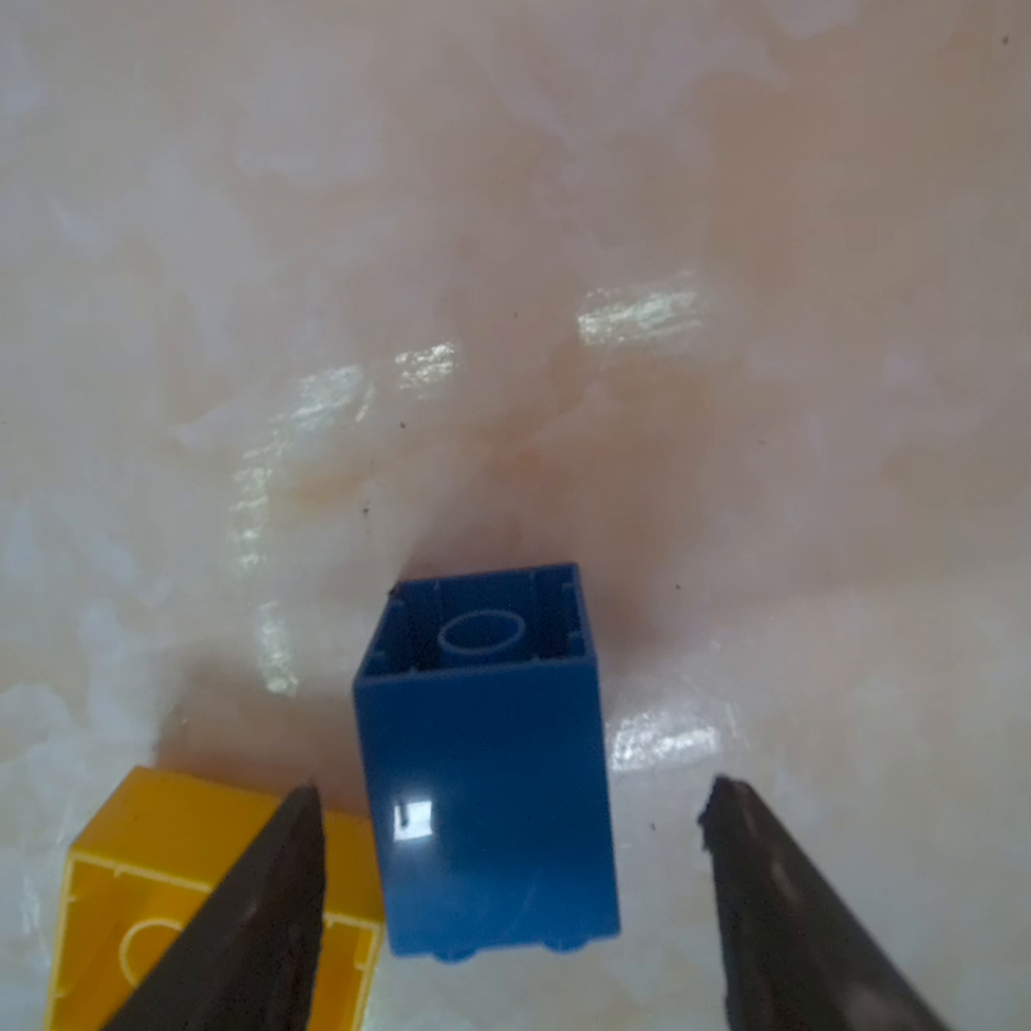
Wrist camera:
Is the small blue lego at x=474, y=692 more than 20 millimetres in width? (Y/N) Y
What is the depth value of the yellow lego at x=171, y=828 (mm)? 112 millimetres
What's the distance to the small blue lego at x=474, y=692 from the camera position (mm)? 95 millimetres
